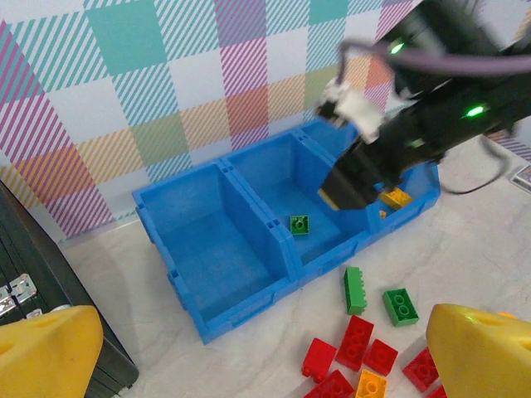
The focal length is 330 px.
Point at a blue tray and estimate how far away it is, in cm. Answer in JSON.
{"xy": [214, 219], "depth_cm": 60.4}
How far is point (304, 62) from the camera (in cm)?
62.9
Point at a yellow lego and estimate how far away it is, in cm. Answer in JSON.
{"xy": [371, 385], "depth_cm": 39.8}
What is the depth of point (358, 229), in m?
0.53
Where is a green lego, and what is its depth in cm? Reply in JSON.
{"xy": [399, 306], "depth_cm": 46.7}
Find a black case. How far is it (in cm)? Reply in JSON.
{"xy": [28, 252], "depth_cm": 30.7}
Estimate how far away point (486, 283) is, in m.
0.51
